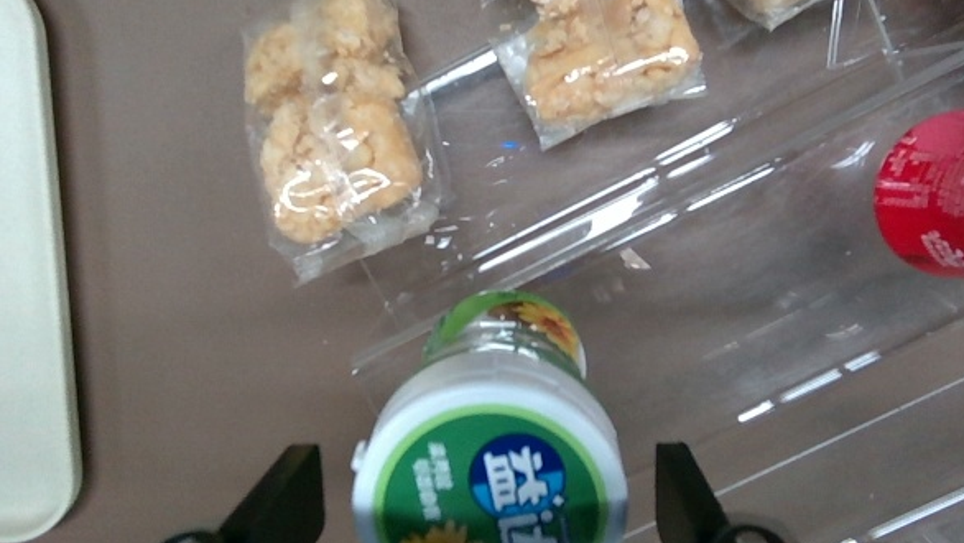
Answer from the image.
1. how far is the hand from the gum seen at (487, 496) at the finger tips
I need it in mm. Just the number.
32
